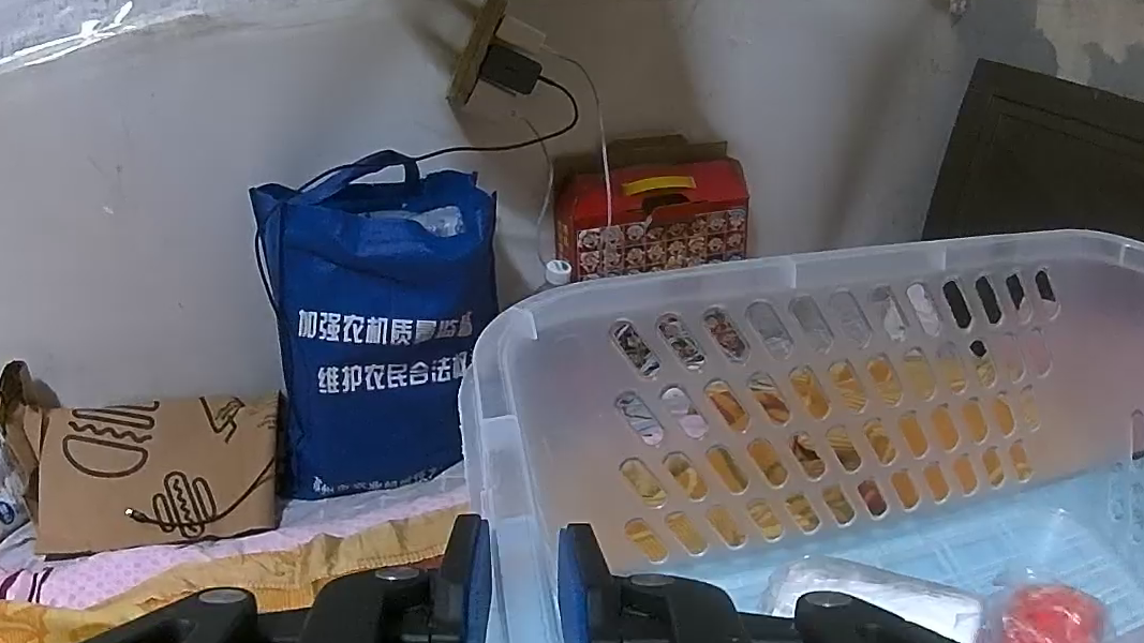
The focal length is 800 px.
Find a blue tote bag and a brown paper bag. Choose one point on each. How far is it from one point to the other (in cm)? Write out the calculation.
Blue tote bag: at (382, 284), depth ≈ 82.1 cm
Brown paper bag: at (179, 468), depth ≈ 87.6 cm
Offset across the image ≈ 33.1 cm
Depth offset = 87.6 - 82.1 = 5.5 cm
Distance = √(offset across the image² + depth offset²) = √(33.1² + 5.5²) = 33.6 cm
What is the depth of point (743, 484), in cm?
28.5
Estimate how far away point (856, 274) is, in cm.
26.4
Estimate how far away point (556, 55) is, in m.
0.929
